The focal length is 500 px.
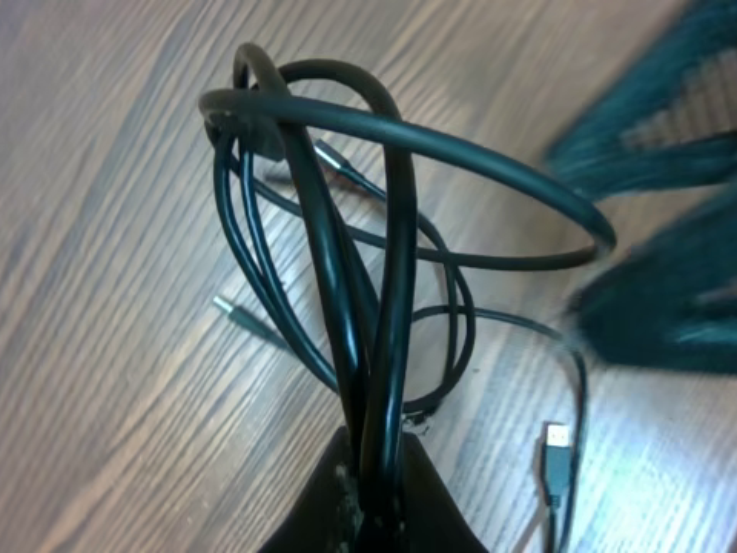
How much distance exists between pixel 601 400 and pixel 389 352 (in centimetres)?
28.3

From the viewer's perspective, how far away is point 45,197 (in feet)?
1.03

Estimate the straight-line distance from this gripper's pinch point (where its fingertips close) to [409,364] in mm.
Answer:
216

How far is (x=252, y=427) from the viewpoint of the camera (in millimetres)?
304

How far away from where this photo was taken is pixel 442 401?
307 mm

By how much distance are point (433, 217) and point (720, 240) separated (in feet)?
0.81

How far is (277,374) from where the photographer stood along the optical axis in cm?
30.7

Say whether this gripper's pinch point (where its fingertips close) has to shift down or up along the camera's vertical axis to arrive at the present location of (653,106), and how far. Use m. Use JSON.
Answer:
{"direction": "up", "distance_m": 0.078}

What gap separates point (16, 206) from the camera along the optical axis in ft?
1.03

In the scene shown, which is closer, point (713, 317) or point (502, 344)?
point (713, 317)

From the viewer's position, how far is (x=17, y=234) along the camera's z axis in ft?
1.03

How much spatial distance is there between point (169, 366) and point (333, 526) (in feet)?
0.89

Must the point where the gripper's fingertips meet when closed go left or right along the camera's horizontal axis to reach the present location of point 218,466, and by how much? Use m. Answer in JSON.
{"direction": "left", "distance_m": 0.092}

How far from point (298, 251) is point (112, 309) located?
0.12 m

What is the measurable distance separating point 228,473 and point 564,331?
225 millimetres

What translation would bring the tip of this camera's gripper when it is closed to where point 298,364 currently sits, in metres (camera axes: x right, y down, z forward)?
(-0.045, 0.020, 0.213)

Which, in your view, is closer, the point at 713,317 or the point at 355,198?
the point at 713,317

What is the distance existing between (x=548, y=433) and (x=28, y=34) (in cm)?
41.7

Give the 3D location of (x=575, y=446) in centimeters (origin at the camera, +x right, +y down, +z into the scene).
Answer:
(12.9, 10.6, 30.6)

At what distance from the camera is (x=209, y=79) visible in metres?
0.32

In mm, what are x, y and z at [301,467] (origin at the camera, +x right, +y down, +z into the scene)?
(-40, 115, 302)

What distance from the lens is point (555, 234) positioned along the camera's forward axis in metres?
0.32

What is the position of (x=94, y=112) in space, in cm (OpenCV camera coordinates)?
(-17.4, -10.4, 32.1)

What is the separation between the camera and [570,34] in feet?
1.09

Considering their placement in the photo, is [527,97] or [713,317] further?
[527,97]
